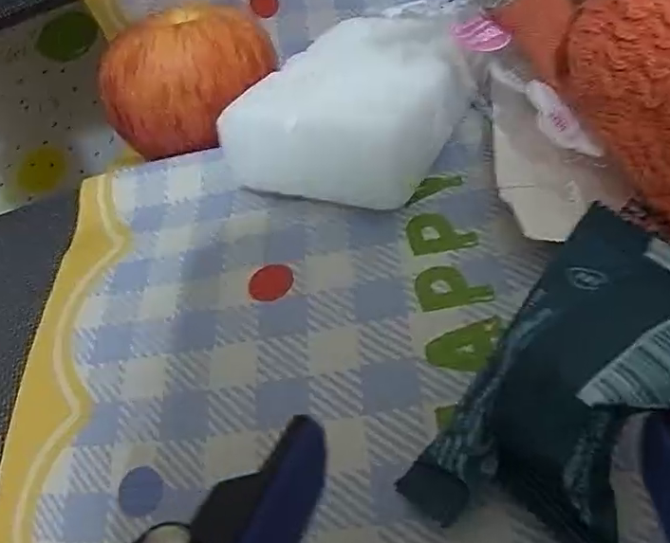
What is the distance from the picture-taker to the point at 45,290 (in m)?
0.214

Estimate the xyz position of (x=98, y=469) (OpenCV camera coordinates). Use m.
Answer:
(-0.072, 0.056, 0.155)

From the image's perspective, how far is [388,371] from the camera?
6.20 inches

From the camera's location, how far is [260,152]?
7.76 inches

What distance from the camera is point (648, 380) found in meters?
0.093

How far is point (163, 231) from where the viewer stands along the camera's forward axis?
0.222 metres

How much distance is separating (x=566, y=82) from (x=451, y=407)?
10.8 centimetres

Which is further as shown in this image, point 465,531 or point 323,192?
point 323,192

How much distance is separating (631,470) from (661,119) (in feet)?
0.313

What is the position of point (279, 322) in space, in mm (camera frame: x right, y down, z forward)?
(-17, 15, 179)

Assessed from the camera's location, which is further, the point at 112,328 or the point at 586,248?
the point at 112,328

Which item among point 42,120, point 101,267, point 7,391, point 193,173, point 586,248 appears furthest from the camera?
point 42,120

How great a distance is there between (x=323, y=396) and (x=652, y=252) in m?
0.093

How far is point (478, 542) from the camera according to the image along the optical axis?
0.392ft

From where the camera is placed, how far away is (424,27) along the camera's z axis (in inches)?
7.97

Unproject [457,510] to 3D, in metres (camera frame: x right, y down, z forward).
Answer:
(0.026, 0.056, 0.125)

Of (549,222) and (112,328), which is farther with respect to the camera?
(112,328)

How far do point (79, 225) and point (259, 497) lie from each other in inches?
7.41

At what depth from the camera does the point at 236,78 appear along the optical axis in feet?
0.767

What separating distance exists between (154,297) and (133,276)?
0.017 meters

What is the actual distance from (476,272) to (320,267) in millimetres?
51

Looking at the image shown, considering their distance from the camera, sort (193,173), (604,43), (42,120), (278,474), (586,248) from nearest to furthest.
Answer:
(278,474) < (586,248) < (604,43) < (193,173) < (42,120)

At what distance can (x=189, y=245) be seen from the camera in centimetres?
21.3
